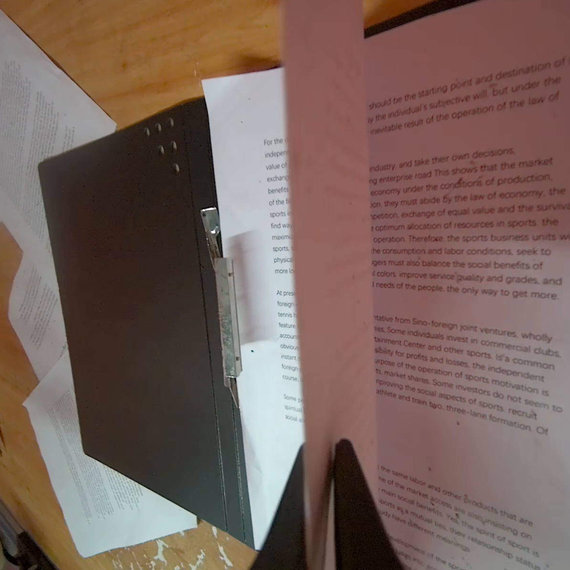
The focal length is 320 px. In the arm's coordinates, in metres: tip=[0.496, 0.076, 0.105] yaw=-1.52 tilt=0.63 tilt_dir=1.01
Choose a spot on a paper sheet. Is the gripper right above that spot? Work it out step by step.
Paper sheet: at (115, 515)
Spot straight below the gripper: (404, 362)
Offset right in the image ≈ -0.323 m
Offset up in the image ≈ -0.232 m
Image right, in the arm's axes = (cos(yaw), sin(yaw)) = (cos(-1.52), sin(-1.52)) = (0.051, -0.999)
Image up, in the arm's axes = (-sin(yaw), cos(yaw)) = (0.999, 0.051)
Move = offset right × image right + offset up × image up = -0.323 × (0.051, -0.999) + (-0.232) × (0.999, 0.051) = (-0.248, 0.311) m
Goal = tip + move = (0.496, 0.076) + (-0.248, 0.311) = (0.248, 0.387) m
Length of the move = √((-0.248)² + 0.311²) = 0.398 m
Lined up (within 0.02 m)? 0.398 ≥ 0.02, so no
